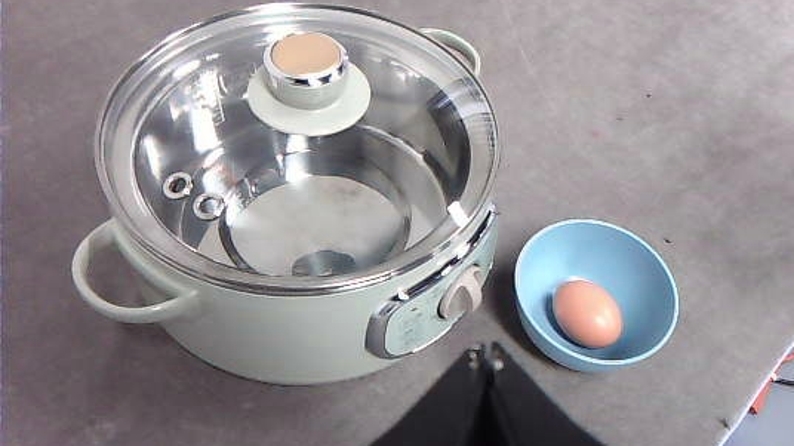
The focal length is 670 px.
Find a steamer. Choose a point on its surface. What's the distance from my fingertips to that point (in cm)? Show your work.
Where the fingertips would meet: at (484, 365), depth ≈ 13.3 cm
Steamer: at (283, 319), depth ≈ 37.1 cm
Ahead = object depth − fingertip depth = 37.1 − 13.3 = 23.8 cm
Right of the fingertips ≈ -11.1 cm
Down from the fingertips ≈ 2.3 cm
Straight-line distance = √(ahead² + right² + down²) = √(23.8² + (-11.1)² + 2.3²) = 26.4 cm
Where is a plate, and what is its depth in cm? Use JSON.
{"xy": [640, 280], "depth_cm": 51.2}
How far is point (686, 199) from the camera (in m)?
0.616
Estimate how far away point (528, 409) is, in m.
0.101
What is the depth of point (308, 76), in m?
0.368
